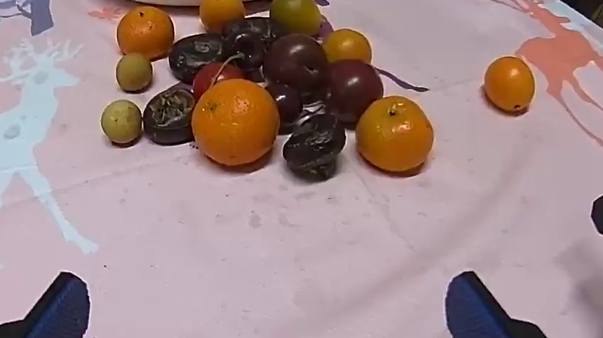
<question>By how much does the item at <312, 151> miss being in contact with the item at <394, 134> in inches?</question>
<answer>0.5 inches</answer>
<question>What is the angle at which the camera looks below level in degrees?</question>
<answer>45 degrees</answer>
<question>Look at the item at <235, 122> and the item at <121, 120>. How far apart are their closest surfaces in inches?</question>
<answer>1.5 inches</answer>
